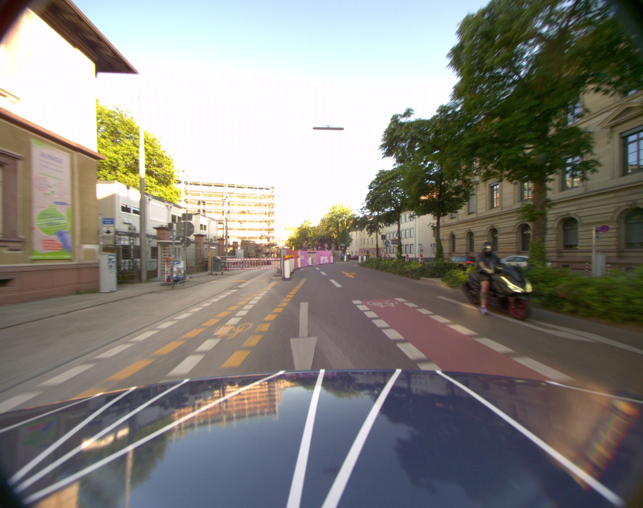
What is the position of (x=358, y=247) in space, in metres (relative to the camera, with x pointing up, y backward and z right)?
(3.20, -77.95, 12.18)

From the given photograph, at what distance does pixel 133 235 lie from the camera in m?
12.4

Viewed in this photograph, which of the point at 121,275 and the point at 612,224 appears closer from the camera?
the point at 121,275

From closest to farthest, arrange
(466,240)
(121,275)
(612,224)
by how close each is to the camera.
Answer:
(121,275)
(612,224)
(466,240)

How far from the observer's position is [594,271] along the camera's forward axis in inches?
531

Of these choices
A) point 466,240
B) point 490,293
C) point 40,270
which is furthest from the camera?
point 466,240

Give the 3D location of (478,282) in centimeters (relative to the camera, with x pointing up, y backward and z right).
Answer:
(-67, -581, 400)

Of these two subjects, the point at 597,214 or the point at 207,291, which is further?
the point at 597,214

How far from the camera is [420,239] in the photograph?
45630 mm

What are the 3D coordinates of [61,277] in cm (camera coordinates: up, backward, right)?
(-78, -828, -957)

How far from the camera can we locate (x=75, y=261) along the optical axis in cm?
889

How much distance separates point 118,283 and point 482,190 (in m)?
33.0

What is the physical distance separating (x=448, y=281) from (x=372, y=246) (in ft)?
191

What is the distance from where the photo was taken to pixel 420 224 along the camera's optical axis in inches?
1794

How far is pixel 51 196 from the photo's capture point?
8.08 m

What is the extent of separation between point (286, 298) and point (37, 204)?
8953 mm

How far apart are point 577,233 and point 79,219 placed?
2975cm

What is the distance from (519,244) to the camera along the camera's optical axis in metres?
21.3

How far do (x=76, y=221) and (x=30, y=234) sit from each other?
5.18 feet

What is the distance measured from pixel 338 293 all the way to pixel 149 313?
6.33 meters

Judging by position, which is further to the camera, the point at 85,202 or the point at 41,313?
the point at 85,202

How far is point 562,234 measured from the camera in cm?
1785

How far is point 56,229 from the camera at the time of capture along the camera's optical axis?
8222 millimetres
